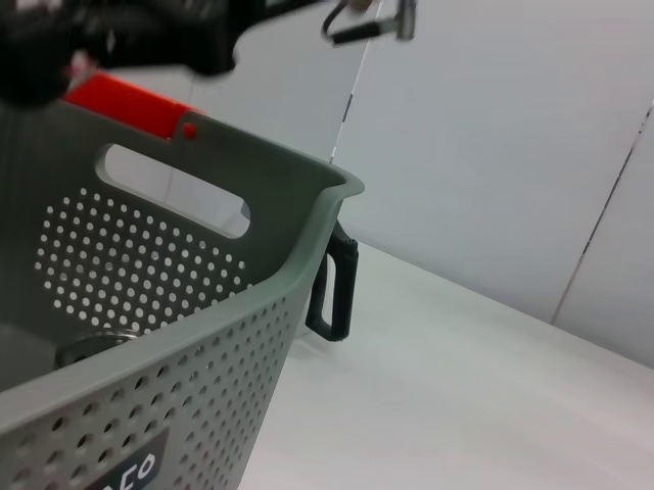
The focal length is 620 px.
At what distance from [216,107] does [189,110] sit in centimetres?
28.7

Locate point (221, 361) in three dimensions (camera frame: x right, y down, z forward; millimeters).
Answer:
(-37, 43, 236)

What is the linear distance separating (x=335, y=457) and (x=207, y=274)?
157 millimetres

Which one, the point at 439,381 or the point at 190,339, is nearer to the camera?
the point at 190,339

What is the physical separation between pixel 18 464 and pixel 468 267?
32.10 inches

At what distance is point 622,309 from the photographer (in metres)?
0.849

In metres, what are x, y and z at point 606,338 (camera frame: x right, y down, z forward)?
(0.393, 0.124, 0.863)

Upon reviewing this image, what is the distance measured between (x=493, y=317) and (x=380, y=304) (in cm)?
17.6

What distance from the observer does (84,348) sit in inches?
16.33

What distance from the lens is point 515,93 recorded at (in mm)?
848

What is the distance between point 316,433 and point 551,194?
1.833ft

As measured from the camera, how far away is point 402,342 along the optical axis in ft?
2.114

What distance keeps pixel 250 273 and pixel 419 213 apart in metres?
0.595

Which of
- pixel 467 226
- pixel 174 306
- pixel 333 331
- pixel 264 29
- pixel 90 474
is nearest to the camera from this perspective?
pixel 90 474

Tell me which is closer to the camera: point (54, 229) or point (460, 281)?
point (54, 229)

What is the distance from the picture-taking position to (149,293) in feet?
1.297

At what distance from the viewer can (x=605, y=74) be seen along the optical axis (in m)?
0.806

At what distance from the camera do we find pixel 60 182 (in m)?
0.400

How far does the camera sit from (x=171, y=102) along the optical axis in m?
0.375

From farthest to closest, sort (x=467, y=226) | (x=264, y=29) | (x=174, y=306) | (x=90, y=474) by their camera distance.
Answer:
(x=467, y=226) → (x=264, y=29) → (x=174, y=306) → (x=90, y=474)

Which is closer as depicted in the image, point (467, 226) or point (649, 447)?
point (649, 447)

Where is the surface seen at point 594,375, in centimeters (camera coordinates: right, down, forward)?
(32.0, 14.8, 73.3)

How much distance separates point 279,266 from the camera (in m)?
0.354
